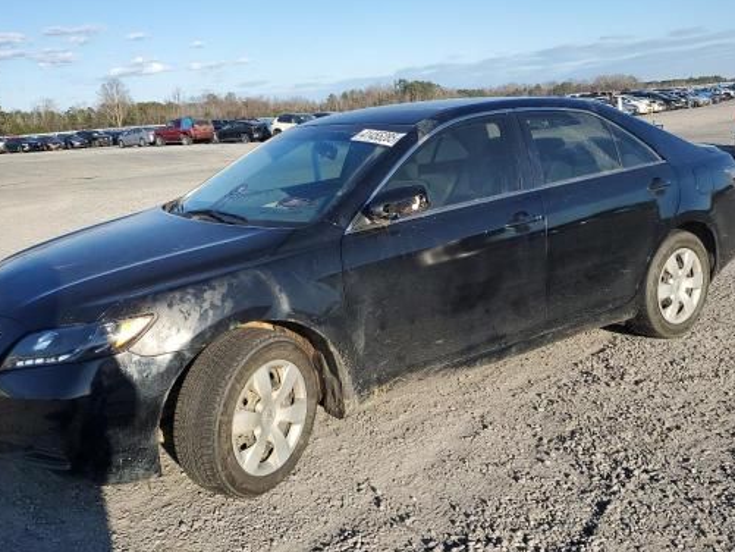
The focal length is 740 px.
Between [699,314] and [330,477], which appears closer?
[330,477]

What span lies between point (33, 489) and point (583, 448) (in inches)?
103

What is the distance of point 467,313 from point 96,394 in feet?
6.23

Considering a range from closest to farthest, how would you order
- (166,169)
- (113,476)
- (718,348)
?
1. (113,476)
2. (718,348)
3. (166,169)

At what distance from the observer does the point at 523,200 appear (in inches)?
162

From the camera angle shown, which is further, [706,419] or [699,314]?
[699,314]

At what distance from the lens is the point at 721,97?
74.0 meters

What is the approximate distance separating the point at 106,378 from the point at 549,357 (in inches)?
115

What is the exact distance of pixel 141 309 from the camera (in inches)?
117

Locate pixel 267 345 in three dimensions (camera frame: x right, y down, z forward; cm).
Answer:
(-44, 30, 319)

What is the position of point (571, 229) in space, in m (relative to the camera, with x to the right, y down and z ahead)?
(1.16, -0.26, 4.27)

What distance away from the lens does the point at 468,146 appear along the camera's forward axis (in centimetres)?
411

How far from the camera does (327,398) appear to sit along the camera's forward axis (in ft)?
11.8

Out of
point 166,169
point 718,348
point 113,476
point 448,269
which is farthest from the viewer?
point 166,169

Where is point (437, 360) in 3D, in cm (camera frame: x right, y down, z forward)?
(36, 44, 382)

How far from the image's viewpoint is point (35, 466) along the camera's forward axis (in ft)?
9.79

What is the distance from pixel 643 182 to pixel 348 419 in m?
2.37

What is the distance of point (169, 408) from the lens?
318 centimetres

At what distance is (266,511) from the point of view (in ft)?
10.4

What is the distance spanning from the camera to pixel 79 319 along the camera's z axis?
2934 millimetres

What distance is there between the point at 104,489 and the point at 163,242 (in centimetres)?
120

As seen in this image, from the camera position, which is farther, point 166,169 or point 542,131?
point 166,169

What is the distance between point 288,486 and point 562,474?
49.0 inches
